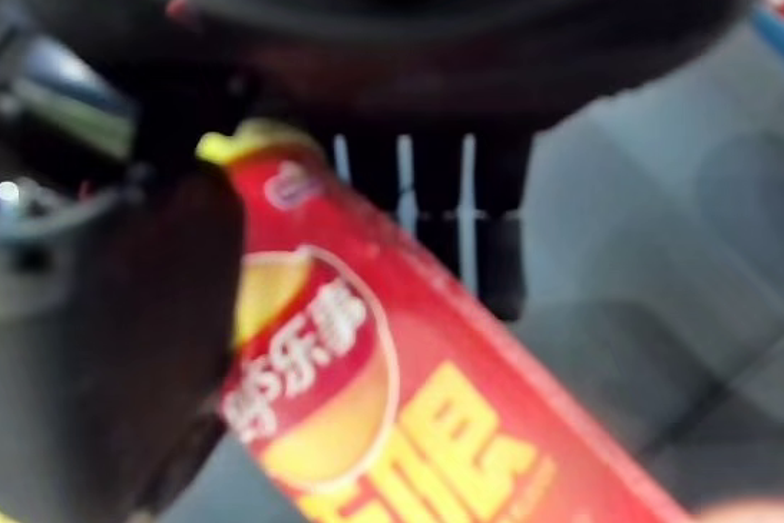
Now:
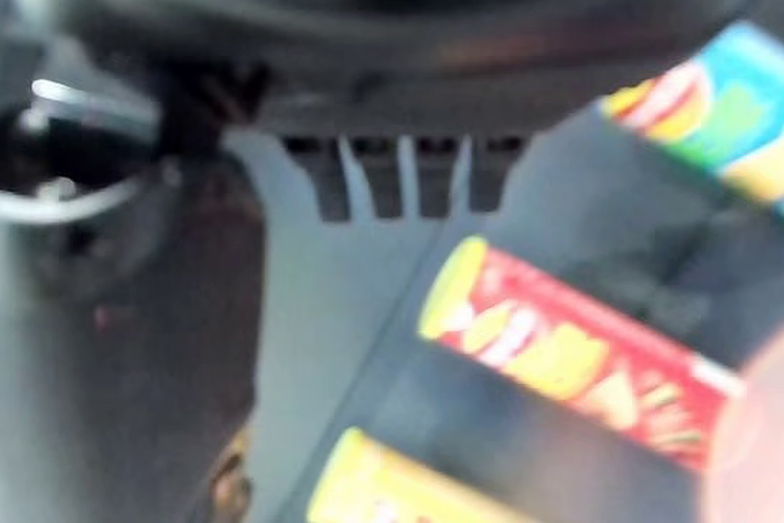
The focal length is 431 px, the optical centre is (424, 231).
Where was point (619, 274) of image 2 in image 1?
[620, 369]
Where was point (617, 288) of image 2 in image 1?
[610, 390]
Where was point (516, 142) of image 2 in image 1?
on the gripper
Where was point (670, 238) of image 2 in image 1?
[712, 338]
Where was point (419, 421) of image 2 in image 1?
[237, 500]
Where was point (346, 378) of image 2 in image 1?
hidden
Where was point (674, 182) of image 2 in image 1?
[738, 255]
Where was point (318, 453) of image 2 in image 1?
hidden
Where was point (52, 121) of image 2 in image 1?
on the gripper
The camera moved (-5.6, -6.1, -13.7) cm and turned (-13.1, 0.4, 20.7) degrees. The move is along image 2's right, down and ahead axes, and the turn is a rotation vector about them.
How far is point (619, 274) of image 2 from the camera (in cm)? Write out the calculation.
In image 1: (620, 369)
Lens distortion: small
With the camera's turn undone = (620, 369) rotated by (13.1, -0.4, -20.7) degrees = (629, 194)
Shift in y = 194 - 274 = -80 px
Pixels from centre = 194 - 231 = -37 px
Depth = (focal length · move down - pixels from centre · move ahead) / shift = (431 · (-6.1) - (-37) · (-13.7)) / (-80) = (-2629.1 - 506.9) / (-80) = -3136 / (-80) = 39.2 cm
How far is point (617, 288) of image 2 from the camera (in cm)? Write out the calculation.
In image 1: (610, 390)
Lens distortion: small
With the camera's turn undone = (610, 390) rotated by (13.1, -0.4, -20.7) degrees = (625, 216)
Shift in y = 216 - 288 = -72 px
Pixels from centre = 216 - 231 = -15 px
Depth = (focal length · move down - pixels from centre · move ahead) / shift = (431 · (-6.1) - (-15) · (-13.7)) / (-72) = (-2629.1 - 205.5) / (-72) = -2834.6 / (-72) = 39.4 cm
